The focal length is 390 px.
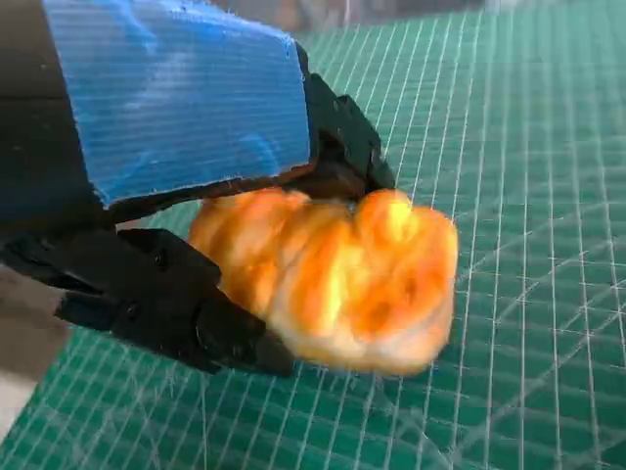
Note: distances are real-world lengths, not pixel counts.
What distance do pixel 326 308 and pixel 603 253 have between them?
0.111 meters

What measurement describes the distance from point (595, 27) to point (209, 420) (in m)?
0.289

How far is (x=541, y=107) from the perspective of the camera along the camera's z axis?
196 mm

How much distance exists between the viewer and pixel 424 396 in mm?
133

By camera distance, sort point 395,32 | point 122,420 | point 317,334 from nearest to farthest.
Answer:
point 317,334 → point 122,420 → point 395,32

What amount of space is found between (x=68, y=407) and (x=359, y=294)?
149 mm

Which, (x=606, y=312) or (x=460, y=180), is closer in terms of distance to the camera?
(x=606, y=312)

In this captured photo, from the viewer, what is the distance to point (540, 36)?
0.230 metres

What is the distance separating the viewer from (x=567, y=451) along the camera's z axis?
11.3 cm

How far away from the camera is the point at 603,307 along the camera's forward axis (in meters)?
0.132

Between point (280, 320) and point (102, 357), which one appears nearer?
point (280, 320)

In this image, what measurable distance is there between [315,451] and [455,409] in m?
0.050

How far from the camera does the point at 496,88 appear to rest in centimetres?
21.4

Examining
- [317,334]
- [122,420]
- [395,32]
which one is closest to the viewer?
[317,334]

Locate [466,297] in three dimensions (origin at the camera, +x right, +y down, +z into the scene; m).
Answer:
(0.060, 0.023, 0.149)

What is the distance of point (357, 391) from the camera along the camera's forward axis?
14.0cm

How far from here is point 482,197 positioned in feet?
0.570

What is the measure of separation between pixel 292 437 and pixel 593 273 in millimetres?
125

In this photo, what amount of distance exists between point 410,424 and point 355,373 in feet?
0.085

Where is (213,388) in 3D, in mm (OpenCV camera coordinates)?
(-40, 62, 158)

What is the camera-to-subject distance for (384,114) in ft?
0.749

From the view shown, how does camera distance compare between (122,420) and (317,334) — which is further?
(122,420)

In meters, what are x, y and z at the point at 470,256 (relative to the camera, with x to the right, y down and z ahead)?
(0.066, 0.008, 0.158)
